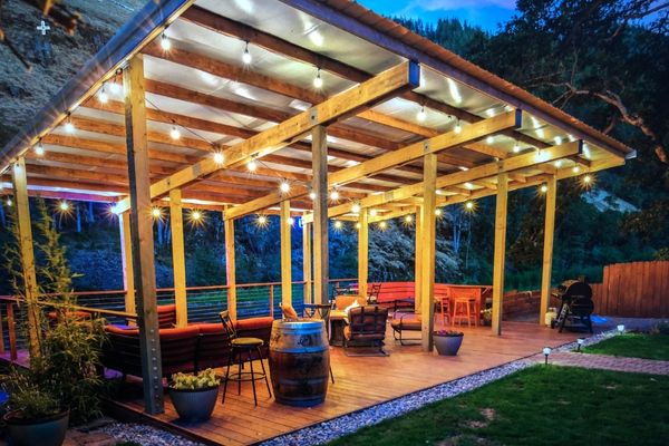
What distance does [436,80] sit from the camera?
15.8 feet

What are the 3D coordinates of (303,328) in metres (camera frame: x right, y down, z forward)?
(-0.29, 1.00, 4.03)

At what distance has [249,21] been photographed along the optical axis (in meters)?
3.64

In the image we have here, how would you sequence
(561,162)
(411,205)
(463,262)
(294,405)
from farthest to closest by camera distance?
(463,262) → (411,205) → (561,162) → (294,405)

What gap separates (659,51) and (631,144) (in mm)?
2570

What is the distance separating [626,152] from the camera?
26.1 ft

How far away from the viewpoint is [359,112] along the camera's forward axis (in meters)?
4.71

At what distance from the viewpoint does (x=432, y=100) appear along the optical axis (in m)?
5.44

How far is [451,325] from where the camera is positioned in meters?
9.01

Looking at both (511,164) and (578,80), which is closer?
(511,164)

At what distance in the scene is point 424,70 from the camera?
453 cm

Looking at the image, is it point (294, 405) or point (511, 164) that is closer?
point (294, 405)

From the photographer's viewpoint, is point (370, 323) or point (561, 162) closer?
point (370, 323)

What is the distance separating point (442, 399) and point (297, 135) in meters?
3.50

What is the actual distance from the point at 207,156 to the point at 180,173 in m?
0.60

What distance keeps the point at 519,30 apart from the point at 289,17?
12.1 m

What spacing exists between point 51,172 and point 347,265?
46.7 ft

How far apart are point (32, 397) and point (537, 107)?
6520mm

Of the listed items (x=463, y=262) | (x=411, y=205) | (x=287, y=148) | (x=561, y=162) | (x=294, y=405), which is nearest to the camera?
(x=294, y=405)

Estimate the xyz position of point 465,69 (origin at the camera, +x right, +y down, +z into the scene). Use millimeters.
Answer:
(1436, -1680, 4637)

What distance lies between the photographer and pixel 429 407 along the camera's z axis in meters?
4.00

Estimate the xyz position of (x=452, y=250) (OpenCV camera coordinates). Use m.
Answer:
(6.23, 1.45, 22.42)

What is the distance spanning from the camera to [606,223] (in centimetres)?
2294
